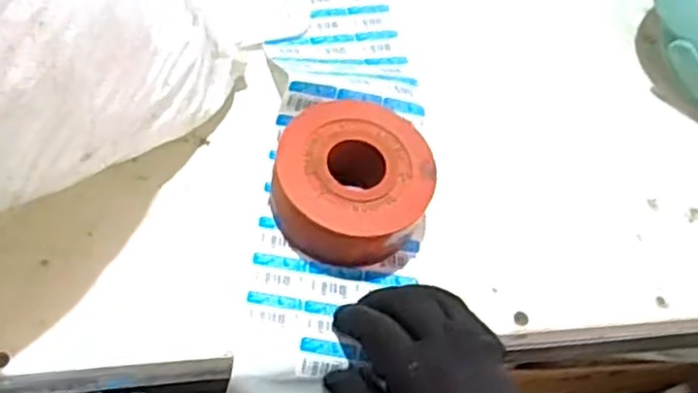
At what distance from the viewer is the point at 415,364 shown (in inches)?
15.32

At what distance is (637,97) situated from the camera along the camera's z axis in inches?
23.59

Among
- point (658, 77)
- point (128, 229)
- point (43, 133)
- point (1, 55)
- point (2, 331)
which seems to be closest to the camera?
point (1, 55)

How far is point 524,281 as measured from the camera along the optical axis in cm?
49.5

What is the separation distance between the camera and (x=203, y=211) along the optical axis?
0.474 m

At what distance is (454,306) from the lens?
1.409ft

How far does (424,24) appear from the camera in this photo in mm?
599

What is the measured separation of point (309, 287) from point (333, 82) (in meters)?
0.145

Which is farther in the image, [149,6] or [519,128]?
[519,128]

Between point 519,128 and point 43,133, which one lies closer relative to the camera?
point 43,133

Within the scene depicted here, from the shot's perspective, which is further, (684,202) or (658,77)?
(658,77)

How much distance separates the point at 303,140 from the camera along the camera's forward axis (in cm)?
46.1

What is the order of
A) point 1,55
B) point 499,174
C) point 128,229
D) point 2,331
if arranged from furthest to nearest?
point 499,174 > point 128,229 > point 2,331 > point 1,55

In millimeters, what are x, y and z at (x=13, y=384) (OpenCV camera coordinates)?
(-195, 109, 399)

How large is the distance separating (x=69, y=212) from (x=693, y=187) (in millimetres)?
431

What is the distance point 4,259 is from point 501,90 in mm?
374

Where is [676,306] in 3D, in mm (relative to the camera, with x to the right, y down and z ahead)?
(206, 72, 512)

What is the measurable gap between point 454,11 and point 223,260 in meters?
0.293

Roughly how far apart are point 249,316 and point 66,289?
11.5 cm

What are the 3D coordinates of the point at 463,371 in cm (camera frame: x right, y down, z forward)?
(5.7, 9.1, 39.5)

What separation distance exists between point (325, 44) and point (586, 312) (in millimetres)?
264

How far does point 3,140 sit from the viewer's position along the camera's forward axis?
34.5 cm

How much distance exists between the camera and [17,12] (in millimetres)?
322
